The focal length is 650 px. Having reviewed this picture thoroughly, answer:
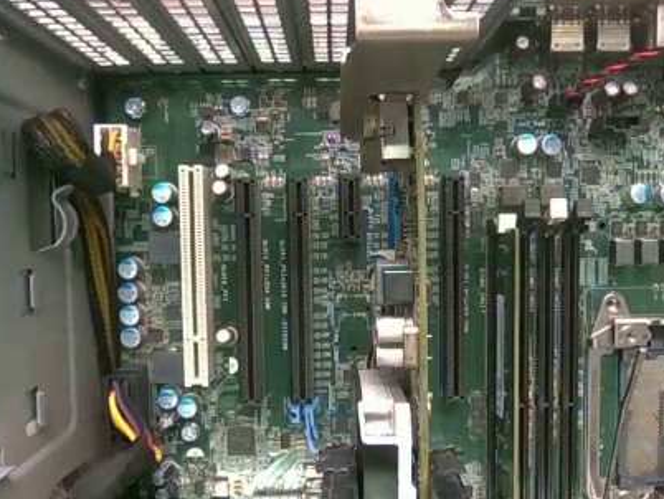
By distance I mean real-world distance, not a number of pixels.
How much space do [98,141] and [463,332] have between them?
0.158 meters

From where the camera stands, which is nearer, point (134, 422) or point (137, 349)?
point (134, 422)

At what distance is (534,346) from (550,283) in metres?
0.027

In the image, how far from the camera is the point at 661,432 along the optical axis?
0.264 metres

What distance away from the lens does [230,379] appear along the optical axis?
0.870ft

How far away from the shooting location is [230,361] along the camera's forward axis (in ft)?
0.868

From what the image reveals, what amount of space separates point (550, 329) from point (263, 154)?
0.137 meters

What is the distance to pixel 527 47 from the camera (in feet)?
0.845

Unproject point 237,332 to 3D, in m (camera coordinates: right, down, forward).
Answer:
(-0.038, 0.034, 0.264)

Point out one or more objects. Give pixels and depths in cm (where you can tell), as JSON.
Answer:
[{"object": "thin green gpu", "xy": [387, 438]}, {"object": "green motherboard", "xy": [653, 118], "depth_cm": 26.2}]

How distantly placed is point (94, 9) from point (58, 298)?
100 millimetres

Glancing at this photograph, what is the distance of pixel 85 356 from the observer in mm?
252

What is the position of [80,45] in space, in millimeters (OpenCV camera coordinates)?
(-84, -68, 222)

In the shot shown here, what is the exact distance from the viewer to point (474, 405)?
26.5cm

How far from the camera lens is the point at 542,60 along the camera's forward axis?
0.260 meters

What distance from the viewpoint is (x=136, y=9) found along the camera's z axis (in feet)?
0.623

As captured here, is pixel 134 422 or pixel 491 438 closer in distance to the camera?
pixel 134 422

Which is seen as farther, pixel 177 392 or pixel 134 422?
pixel 177 392
